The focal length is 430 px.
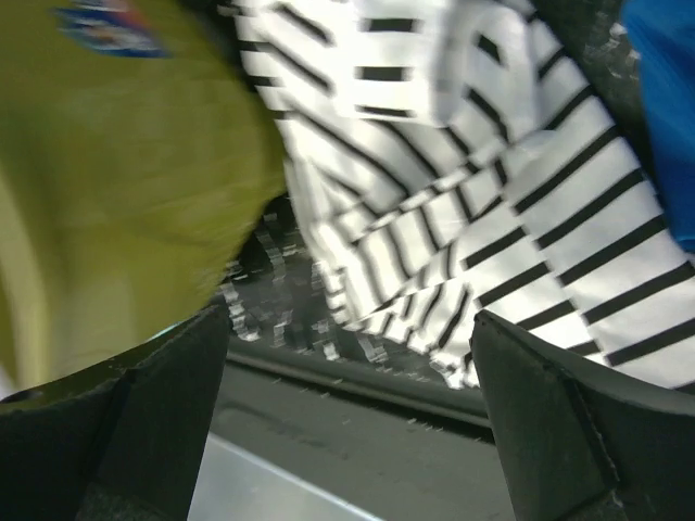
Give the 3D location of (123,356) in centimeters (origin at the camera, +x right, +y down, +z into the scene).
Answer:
(-5.6, 2.2, 10.3)

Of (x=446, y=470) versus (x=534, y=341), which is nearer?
(x=534, y=341)

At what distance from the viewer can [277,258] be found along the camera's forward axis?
0.33 meters

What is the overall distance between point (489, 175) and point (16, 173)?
0.583ft

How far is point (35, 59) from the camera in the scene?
175 mm

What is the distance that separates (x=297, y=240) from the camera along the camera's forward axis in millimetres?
312

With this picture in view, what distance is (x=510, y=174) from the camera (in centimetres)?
17.2

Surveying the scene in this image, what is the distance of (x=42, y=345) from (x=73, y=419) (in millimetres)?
169

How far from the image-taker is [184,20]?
0.843 feet

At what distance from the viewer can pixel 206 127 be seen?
0.742 ft

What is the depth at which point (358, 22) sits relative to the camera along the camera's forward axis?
16.4 cm

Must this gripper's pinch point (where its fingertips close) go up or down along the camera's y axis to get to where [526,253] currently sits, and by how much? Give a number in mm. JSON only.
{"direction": "up", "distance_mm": 24}

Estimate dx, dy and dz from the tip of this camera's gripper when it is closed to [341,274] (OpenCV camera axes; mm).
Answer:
(-3, -15, 70)

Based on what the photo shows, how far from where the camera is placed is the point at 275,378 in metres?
0.40

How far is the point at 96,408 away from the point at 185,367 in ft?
0.13

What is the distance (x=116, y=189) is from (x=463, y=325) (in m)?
0.18

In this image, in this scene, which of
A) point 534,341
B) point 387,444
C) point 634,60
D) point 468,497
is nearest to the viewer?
point 534,341

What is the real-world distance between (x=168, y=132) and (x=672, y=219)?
218mm

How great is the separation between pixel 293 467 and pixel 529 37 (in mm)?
417

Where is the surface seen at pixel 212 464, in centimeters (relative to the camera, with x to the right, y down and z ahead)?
(-18.9, 26.9, 57.1)

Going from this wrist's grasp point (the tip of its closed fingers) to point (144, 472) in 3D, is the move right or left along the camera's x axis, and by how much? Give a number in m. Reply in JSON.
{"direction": "left", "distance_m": 0.043}

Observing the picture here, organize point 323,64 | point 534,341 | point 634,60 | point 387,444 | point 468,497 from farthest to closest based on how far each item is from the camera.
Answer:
point 387,444 → point 468,497 → point 323,64 → point 634,60 → point 534,341

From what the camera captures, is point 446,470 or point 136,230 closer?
point 136,230

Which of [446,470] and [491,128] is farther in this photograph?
[446,470]

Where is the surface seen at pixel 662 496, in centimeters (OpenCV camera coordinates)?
(4.5, 3.4, 6.1)

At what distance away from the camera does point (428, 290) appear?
24.0 cm

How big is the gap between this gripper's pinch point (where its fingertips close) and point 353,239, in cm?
6.6
